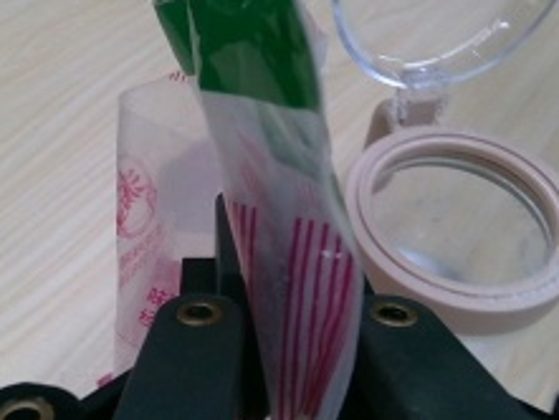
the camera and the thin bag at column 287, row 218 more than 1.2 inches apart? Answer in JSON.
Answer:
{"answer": true}
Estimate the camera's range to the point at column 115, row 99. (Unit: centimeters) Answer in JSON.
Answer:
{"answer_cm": 35.5}
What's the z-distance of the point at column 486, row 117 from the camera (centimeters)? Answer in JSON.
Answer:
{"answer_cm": 35.9}
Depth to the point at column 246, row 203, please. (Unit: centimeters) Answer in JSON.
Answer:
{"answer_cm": 8.3}
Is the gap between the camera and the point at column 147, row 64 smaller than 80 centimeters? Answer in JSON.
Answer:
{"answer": true}
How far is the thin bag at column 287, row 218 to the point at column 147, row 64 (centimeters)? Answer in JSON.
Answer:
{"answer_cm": 33.3}
